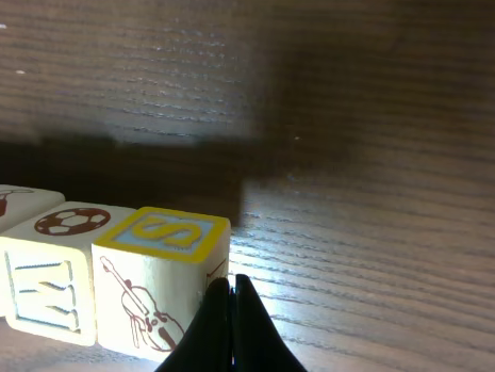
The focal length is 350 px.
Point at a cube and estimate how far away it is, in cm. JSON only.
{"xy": [160, 255], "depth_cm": 8.6}
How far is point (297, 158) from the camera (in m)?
0.122
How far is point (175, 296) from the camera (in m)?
0.085
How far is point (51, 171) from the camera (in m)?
0.137
